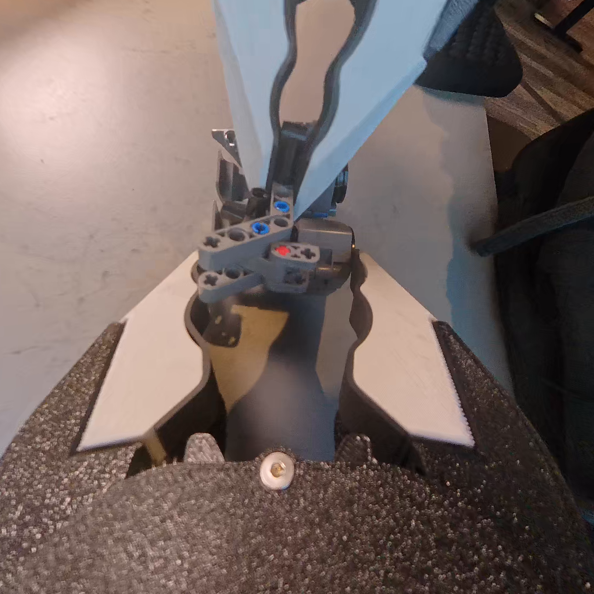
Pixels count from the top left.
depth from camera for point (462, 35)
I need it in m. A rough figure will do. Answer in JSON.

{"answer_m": 0.27}

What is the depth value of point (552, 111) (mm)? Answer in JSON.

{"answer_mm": 2004}

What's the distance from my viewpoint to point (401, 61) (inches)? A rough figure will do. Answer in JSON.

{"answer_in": 3}

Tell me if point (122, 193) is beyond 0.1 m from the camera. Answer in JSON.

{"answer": true}

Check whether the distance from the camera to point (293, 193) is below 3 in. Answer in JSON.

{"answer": false}

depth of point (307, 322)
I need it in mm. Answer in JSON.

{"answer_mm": 165}

